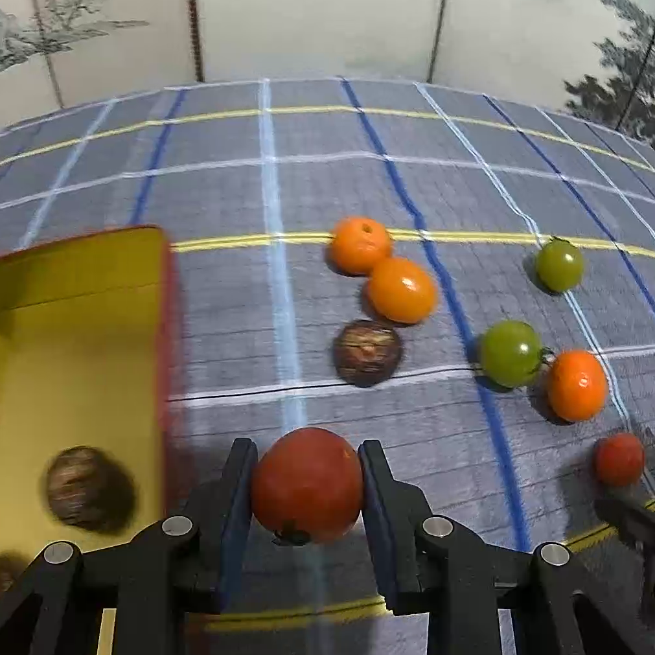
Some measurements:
Q: For the red tomato at (621, 453) to reach the dark fruit at (366, 350), which vertical direction in the image does it need to move?
A: Up
Q: Which way, right or left, should the red tomato at (621, 453) be shifted to be centred horizontally in the image?
A: Left
Q: Direction in the image for moving the gold tray at (42, 350) to the red tomato at (621, 453)? Answer up or down.
A: Down
Q: Is the dark fruit at (366, 350) narrow enough to be grasped by fingers that can open only to 1.5 centimeters?
A: No
